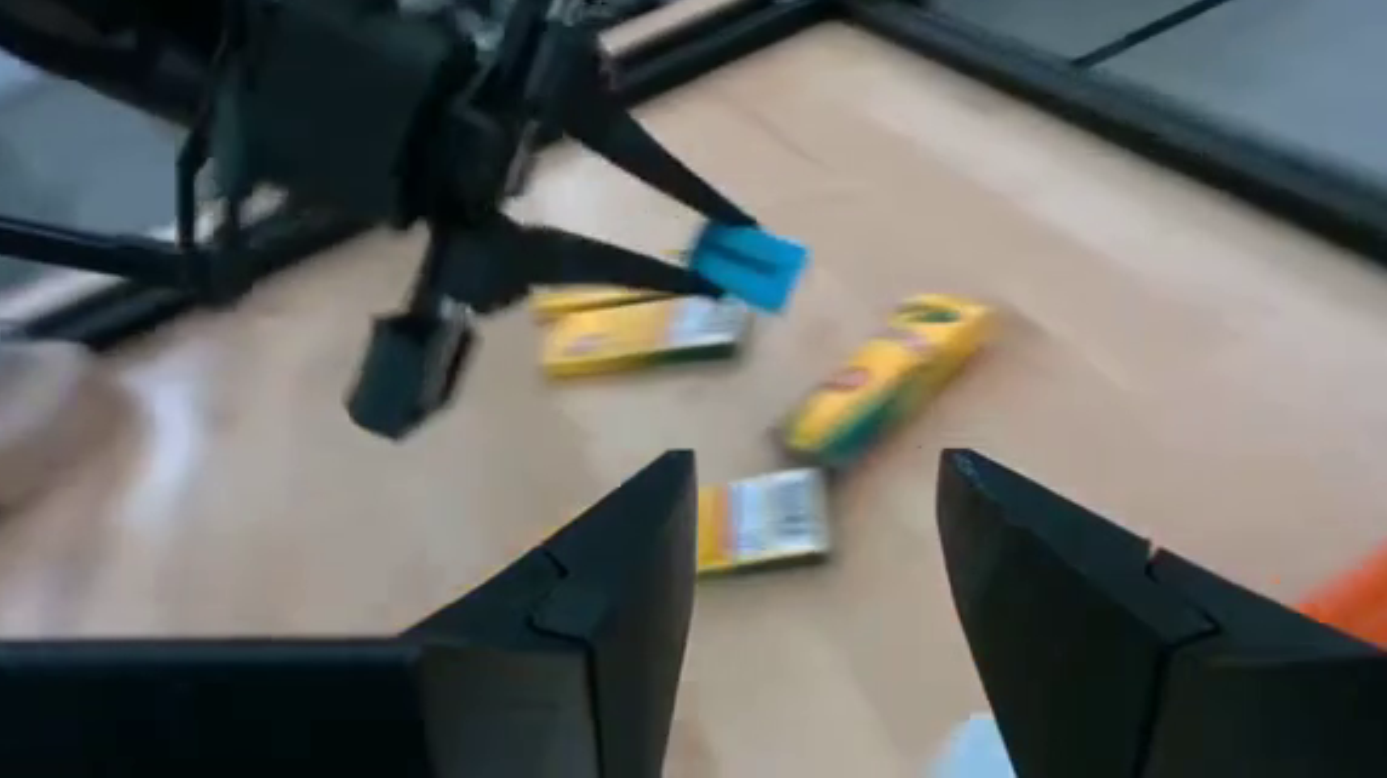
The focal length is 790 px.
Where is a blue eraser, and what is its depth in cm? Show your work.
Position in the image: (750, 260)
Opposite edges: (732, 293), (760, 231)
Span in the image = √((760 − 732)² + (293 − 231)²) = 68 px
Actual span ≈ 2.1 cm
Distance from the camera = focal length × actual span / span in the image = 790 × 2.1 / 68 = 24.4 cm
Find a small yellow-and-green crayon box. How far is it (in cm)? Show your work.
Position in the image: (900, 367)
Opposite edges: (858, 349), (917, 409)
Span in the image = √((917 − 858)² + (409 − 349)²) = 84 px
Actual span ≈ 3.3 cm
Distance from the camera = focal length × actual span / span in the image = 790 × 3.3 / 84 = 31.0 cm
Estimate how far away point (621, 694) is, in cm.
6.6
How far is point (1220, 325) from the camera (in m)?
0.296
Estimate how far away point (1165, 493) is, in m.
0.254
